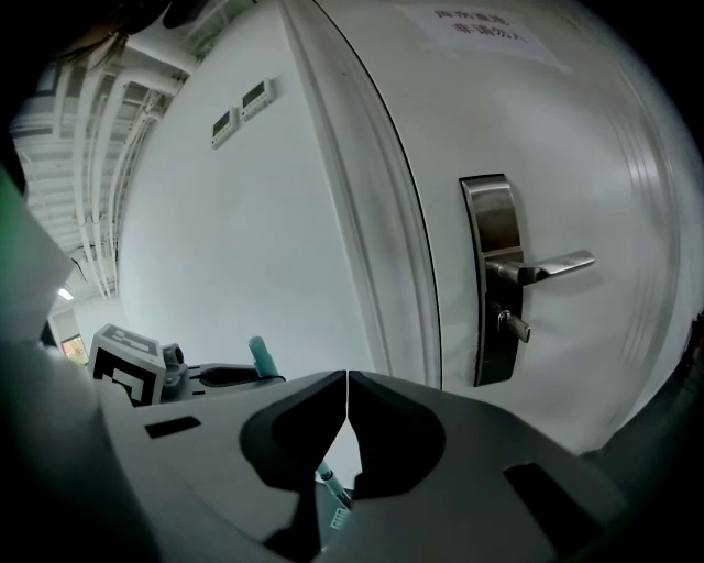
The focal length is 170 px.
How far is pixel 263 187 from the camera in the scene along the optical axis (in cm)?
25.4

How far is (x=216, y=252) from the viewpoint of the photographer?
0.322 meters

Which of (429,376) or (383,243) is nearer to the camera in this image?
(383,243)

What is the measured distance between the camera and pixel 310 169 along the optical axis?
225 millimetres

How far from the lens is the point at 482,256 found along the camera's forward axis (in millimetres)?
182

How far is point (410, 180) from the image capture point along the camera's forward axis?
19.2 cm

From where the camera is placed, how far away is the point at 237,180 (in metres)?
0.268

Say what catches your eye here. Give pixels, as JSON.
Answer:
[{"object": "mop shaft", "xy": [330, 481]}, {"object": "metal lever handle", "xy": [526, 271]}]

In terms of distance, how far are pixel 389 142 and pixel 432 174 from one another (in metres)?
0.073

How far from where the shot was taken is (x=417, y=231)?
205mm

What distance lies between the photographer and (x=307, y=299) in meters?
0.275

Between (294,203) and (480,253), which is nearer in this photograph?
(480,253)

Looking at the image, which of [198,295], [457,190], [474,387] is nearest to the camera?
[457,190]

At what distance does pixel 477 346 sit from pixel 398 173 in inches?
10.98

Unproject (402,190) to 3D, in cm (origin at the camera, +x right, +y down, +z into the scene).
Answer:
(6.6, -12.0, 19.7)

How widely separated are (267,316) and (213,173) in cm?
36.2

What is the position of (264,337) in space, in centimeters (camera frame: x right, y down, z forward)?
(-18.8, 11.8, 32.7)

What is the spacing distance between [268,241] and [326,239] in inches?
4.44
